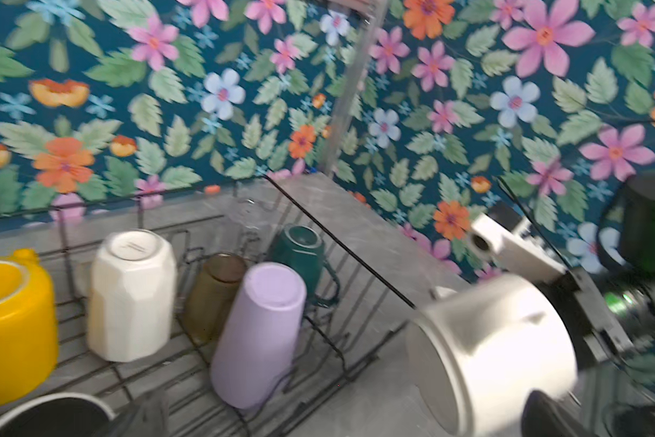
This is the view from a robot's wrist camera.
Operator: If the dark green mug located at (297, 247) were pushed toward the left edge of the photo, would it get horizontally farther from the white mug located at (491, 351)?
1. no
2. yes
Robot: 2
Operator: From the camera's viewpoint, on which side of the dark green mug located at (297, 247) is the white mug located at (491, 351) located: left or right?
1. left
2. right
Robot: 2
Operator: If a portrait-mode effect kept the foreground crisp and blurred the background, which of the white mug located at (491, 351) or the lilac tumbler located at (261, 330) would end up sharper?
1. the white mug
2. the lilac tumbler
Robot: 1
